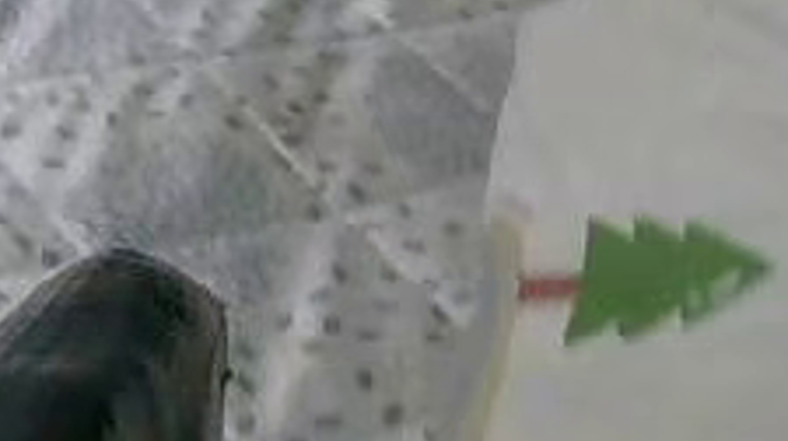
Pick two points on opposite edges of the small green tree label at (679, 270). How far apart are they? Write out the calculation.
True span ≈ 6.0 cm
Edge pixels: (518, 289), (769, 260)
Apparent span = sqrt((769 - 518)^2 + (289 - 260)^2) = 253 px
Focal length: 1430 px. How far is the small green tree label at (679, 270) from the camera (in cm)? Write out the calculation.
Depth = focal length * true span / apparent span = 1430 * 6.0 / 253 = 33.9 cm
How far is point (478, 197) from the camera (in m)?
0.547
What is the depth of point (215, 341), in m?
0.101
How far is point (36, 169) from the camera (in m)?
0.490
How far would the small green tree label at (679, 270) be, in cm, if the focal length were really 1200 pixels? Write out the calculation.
Depth = focal length * true span / apparent span = 1200 * 6.0 / 253 = 28.5 cm
